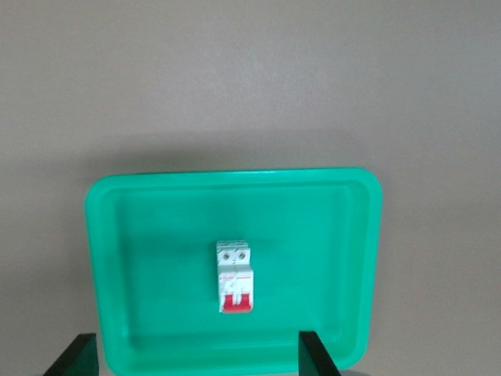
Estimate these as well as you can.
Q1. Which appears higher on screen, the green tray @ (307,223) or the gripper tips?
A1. the green tray @ (307,223)

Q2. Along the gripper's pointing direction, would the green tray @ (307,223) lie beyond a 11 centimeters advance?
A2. yes

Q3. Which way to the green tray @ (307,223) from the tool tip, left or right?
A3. right

